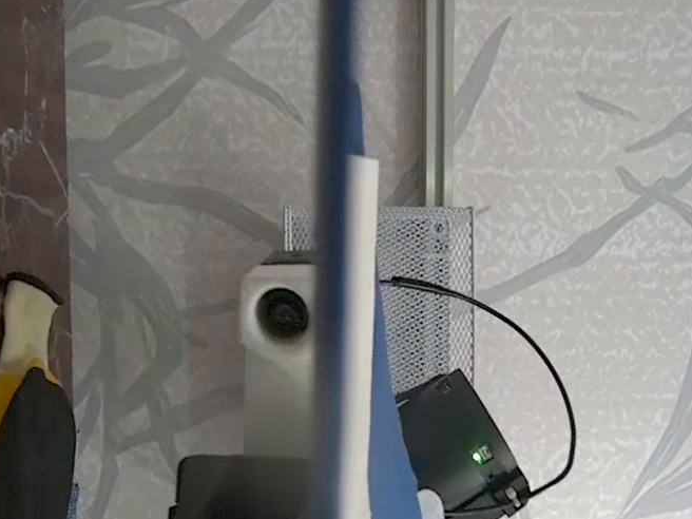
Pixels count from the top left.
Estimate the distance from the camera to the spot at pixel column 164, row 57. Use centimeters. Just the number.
76

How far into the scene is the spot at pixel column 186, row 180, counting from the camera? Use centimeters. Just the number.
76

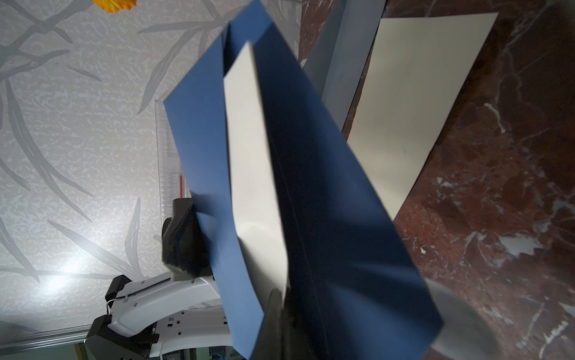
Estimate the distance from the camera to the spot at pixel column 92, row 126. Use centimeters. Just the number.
56

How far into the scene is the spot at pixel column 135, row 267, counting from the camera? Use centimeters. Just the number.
69

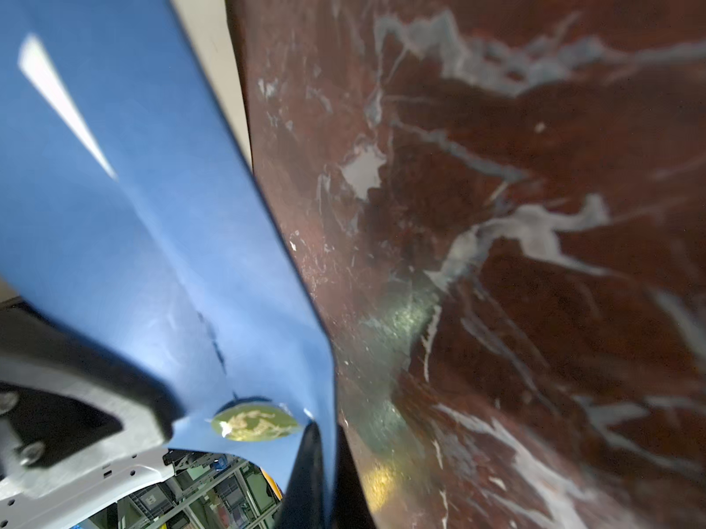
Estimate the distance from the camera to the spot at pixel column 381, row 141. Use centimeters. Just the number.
9

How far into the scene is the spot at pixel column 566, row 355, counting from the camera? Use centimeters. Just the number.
7

